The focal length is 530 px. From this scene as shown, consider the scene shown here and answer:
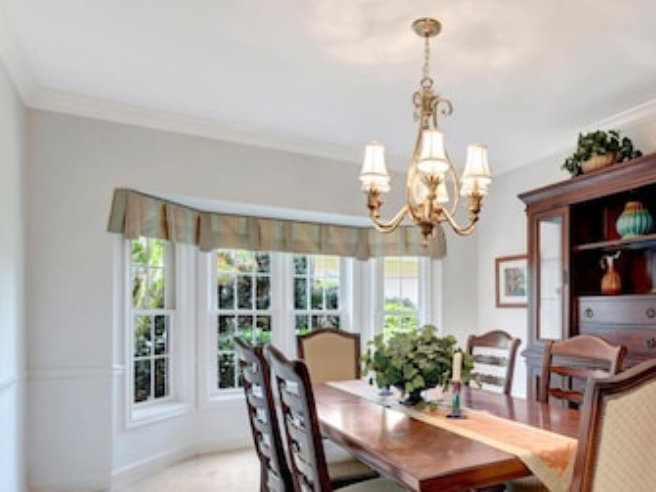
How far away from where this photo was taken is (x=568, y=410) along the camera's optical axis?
7.20 feet

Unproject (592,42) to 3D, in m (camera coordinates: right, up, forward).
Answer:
(1.34, 1.02, 2.58)

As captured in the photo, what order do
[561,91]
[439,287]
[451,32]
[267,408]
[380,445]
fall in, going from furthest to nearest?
[439,287]
[561,91]
[451,32]
[267,408]
[380,445]

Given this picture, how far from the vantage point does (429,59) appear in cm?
292

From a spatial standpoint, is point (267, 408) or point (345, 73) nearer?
point (267, 408)

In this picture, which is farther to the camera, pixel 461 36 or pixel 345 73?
pixel 345 73

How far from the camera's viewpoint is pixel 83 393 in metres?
3.70

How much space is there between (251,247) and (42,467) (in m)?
2.05

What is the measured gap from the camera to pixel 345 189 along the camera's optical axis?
457 cm

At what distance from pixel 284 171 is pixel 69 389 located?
2124 millimetres

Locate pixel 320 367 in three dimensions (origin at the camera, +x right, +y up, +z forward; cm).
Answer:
(-3, -79, 341)

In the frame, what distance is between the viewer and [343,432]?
1956 mm

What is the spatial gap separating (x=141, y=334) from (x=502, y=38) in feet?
10.6

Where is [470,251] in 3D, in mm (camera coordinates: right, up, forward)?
(1412, -63, 5011)

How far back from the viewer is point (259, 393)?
2.34m

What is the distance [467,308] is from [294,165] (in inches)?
80.7

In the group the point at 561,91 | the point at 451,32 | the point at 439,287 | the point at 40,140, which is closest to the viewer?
the point at 451,32

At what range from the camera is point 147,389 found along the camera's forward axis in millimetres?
4252

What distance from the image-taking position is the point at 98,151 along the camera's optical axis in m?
3.92

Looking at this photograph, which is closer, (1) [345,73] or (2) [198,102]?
(1) [345,73]

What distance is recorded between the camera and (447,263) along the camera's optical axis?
4939 mm

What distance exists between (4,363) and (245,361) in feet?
4.75

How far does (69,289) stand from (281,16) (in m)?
2.24
